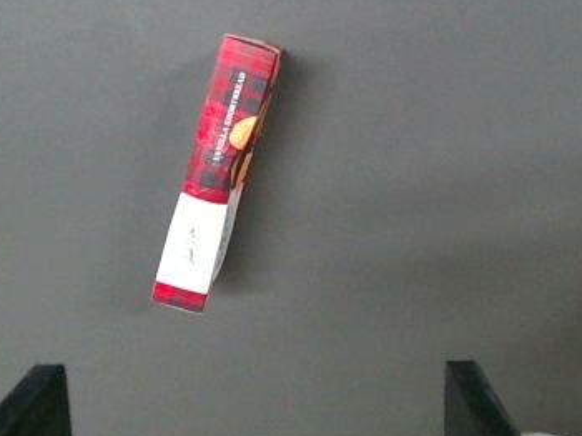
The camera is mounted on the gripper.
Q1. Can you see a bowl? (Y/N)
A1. N

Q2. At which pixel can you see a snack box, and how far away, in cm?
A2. 220,195, 48 cm

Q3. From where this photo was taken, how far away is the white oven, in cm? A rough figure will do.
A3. white oven not found

